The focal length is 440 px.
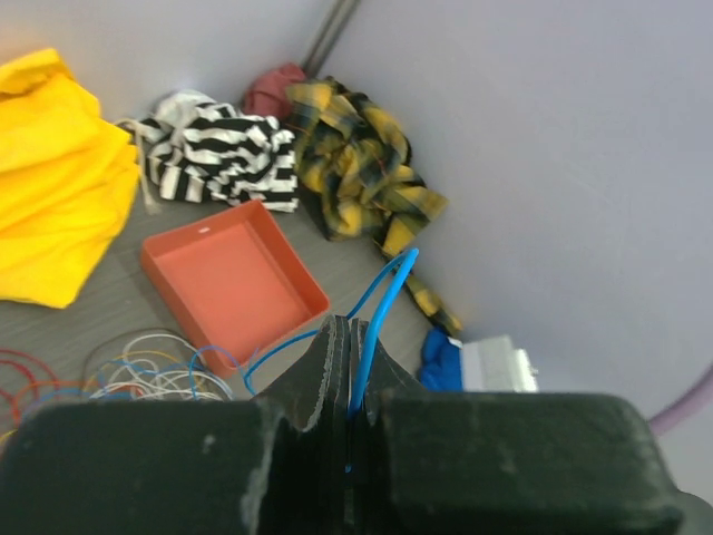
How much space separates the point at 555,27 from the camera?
1.805 feet

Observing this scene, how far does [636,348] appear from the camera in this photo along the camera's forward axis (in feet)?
2.09

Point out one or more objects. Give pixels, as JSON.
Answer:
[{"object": "blue cable", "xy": [386, 305]}]

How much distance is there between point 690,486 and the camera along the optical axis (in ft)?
2.14

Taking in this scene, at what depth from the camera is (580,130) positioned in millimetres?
576

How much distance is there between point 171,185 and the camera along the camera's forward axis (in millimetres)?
628

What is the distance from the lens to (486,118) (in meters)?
0.65

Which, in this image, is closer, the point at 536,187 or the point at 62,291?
the point at 62,291

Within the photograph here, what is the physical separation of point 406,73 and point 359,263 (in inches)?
12.87

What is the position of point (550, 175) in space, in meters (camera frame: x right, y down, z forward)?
(0.277, -0.135, 0.623)

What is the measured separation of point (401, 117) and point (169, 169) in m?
0.38

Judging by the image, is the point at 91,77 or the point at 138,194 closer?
the point at 91,77

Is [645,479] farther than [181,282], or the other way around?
[181,282]

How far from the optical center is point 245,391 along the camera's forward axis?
0.59m

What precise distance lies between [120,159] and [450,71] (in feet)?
1.60

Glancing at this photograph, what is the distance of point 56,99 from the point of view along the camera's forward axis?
19.67 inches

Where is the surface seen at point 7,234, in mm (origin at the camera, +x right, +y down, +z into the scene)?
(-389, -39, 480)

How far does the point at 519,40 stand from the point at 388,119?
211 millimetres
